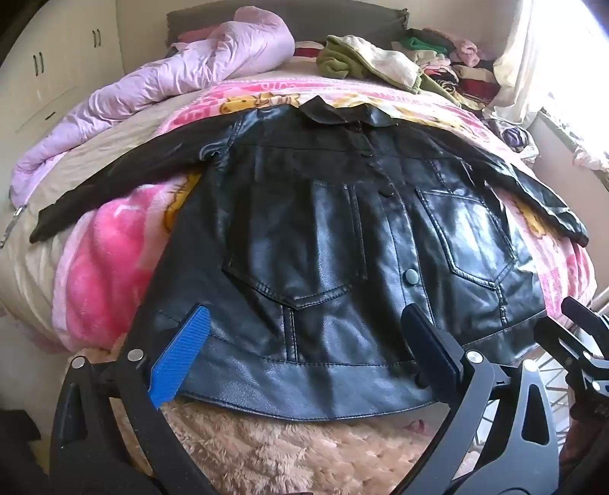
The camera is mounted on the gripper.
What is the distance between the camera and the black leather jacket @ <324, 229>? 230 mm.
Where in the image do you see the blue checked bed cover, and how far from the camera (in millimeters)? Not in view.
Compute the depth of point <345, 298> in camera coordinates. 195 mm.
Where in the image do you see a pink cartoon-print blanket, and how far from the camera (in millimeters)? <114, 244>, 206 mm
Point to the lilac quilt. <152, 84>
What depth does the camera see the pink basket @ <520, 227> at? No pink basket visible.
